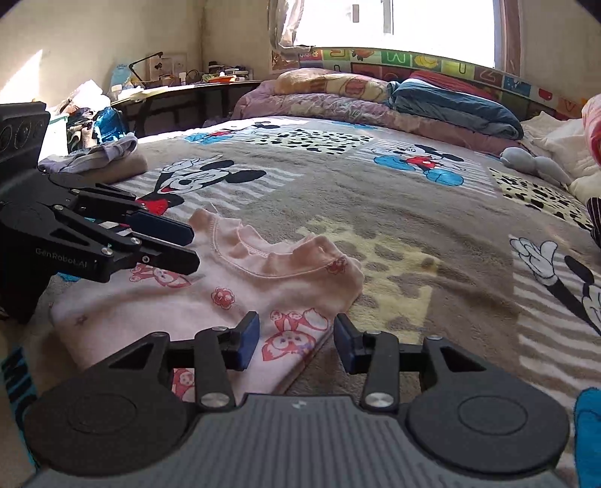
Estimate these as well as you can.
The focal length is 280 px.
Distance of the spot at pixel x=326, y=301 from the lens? 164 millimetres
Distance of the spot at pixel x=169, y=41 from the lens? 1500 millimetres
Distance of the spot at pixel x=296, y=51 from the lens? 1355 millimetres
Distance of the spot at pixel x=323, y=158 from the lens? 510 millimetres
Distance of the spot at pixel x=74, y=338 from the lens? 122 millimetres
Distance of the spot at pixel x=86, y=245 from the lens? 129 millimetres
